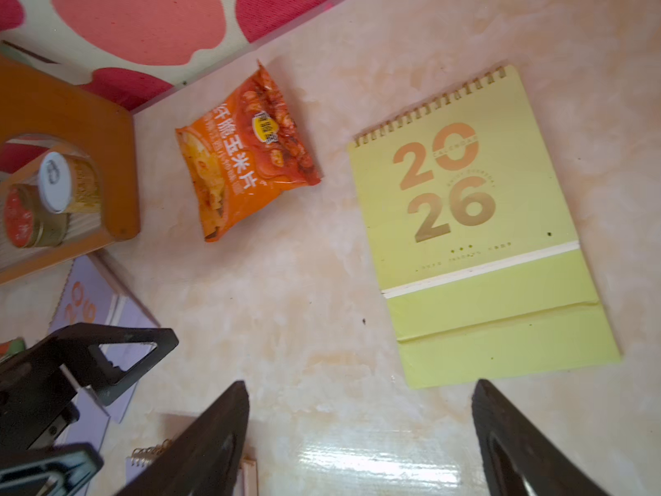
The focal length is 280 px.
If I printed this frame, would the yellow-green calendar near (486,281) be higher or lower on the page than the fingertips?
higher

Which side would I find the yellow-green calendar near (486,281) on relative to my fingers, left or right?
right

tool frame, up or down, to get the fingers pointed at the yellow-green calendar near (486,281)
down

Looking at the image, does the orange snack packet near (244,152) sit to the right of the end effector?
no

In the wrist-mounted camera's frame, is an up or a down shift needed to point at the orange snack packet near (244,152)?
up

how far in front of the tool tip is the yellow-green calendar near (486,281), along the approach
about 122 mm

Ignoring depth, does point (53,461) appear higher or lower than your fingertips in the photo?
lower

